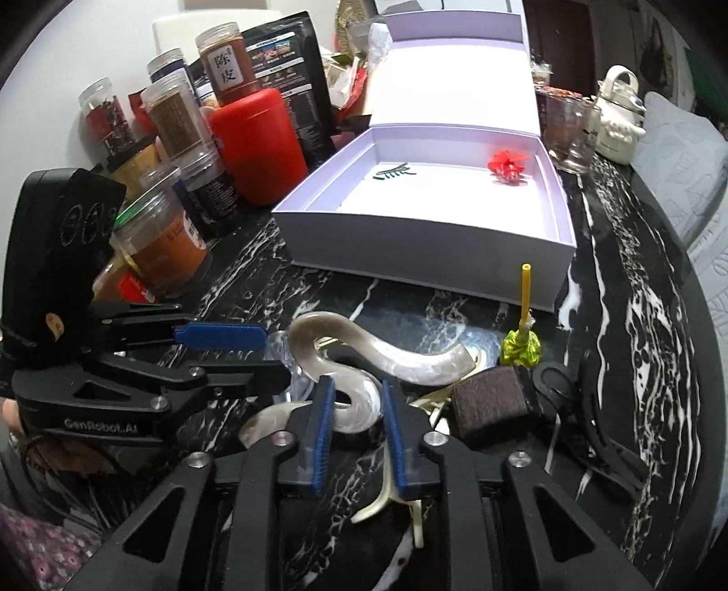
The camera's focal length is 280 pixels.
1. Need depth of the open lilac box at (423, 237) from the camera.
around 0.168 m
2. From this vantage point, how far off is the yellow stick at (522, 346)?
around 0.128 m
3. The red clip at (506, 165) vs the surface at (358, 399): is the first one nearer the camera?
no
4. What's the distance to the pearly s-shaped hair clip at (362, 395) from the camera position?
around 0.119 m
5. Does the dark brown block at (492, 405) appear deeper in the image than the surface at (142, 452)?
yes
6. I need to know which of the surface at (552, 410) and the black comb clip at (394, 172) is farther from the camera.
the black comb clip at (394, 172)
